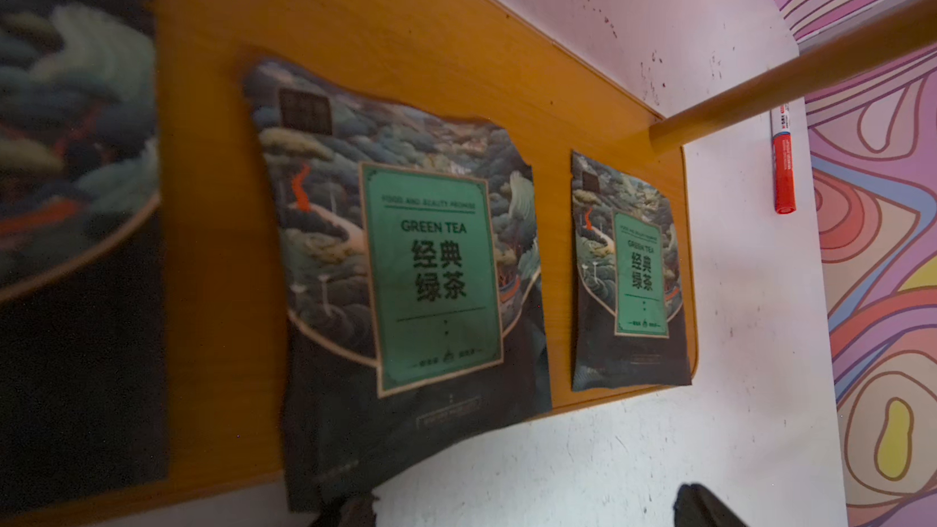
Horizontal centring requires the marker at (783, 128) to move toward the left.
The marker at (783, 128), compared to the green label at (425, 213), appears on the right side in the image.
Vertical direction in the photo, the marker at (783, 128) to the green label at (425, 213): down.
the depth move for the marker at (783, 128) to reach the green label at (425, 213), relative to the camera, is closer
